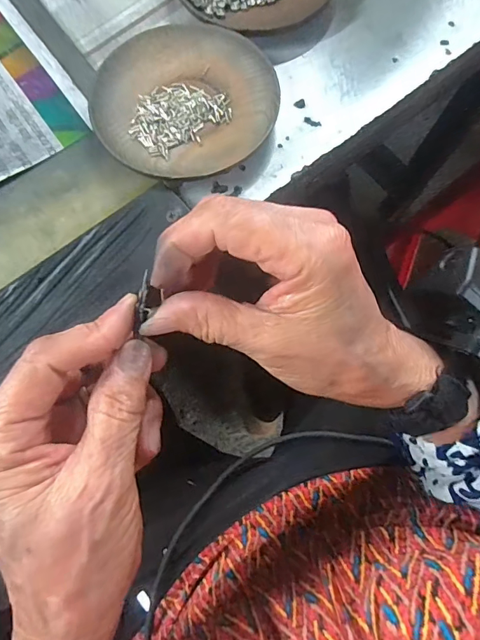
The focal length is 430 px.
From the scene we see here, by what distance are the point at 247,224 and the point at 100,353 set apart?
75mm

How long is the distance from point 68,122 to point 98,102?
26 mm

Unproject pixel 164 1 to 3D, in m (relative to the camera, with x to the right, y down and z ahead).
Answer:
(-0.055, -0.232, 0.296)

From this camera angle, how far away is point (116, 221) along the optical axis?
24.1cm

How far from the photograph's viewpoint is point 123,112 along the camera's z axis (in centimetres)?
26.1

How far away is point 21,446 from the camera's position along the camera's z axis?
0.502ft

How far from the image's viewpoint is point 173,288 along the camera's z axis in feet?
0.607

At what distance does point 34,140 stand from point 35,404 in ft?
0.623

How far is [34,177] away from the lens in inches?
10.18

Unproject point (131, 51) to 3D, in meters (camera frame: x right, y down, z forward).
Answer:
(-0.072, -0.179, 0.272)

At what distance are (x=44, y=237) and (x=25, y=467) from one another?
0.144 meters

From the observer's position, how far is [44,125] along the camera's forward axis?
267mm

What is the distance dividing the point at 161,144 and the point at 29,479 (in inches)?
7.75

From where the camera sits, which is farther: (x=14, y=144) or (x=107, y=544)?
(x=14, y=144)

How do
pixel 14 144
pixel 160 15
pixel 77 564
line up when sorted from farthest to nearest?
pixel 160 15
pixel 14 144
pixel 77 564

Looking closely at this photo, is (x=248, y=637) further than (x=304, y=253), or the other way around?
(x=248, y=637)

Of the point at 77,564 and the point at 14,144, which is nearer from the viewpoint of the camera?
the point at 77,564

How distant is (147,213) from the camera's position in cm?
24.2

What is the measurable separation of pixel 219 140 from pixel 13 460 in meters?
0.206

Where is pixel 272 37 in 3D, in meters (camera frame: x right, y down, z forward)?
(0.022, -0.195, 0.285)

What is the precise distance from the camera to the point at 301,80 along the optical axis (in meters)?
0.284

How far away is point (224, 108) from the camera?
0.267 m

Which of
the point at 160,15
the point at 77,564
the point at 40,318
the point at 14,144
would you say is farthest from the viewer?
the point at 160,15
